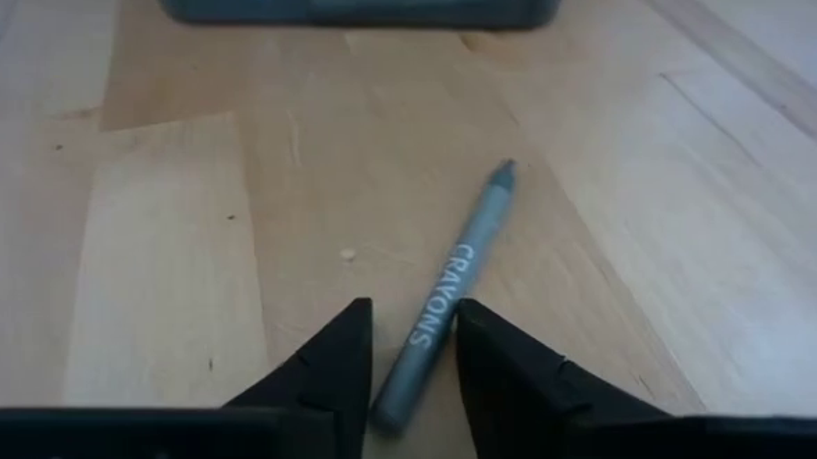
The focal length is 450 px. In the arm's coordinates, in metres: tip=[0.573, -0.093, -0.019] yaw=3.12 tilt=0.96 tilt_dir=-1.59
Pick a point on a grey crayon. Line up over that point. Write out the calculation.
Grey crayon: pixel (450, 296)
Spot straight below the gripper: (418, 321)
Offset right in the picture ≈ 0.006 m
Offset up in the picture ≈ 0.001 m
Picture right, in the arm's axes = (cos(yaw), sin(yaw)) = (cos(3.12), sin(3.12)) = (-1.000, 0.022)
Picture up, in the arm's axes = (-sin(yaw), cos(yaw)) = (-0.022, -1.000)
Move = offset right × picture right + offset up × picture up = 0.006 × (-1.000, 0.022) + 0.001 × (-0.022, -1.000) = (-0.006, -0.001) m
New position = tip + move = (0.573, -0.093) + (-0.006, -0.001) = (0.567, -0.094) m
Distance to move = √((-0.006)² + (-0.001)²) = 0.006 m
Already lined up (within 0.02 m)? 0.006 < 0.02, so yes
